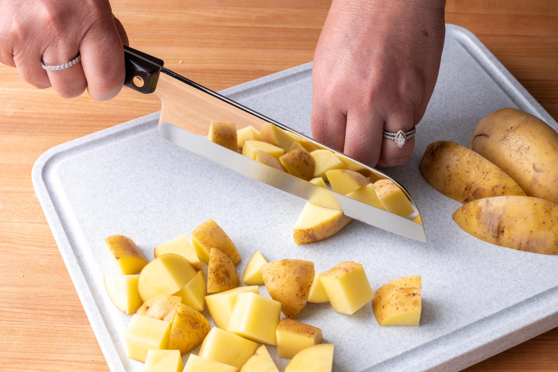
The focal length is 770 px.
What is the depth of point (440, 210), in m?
0.49
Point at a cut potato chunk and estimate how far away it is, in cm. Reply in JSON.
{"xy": [227, 347], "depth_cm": 41.3}
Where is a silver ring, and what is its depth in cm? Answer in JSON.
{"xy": [62, 65], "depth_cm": 42.7}
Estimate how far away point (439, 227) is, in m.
0.48
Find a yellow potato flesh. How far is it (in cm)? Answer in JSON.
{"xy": [164, 276], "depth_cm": 43.7}
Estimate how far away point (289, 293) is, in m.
0.43
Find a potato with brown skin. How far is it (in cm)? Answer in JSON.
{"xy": [463, 173], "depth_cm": 47.8}
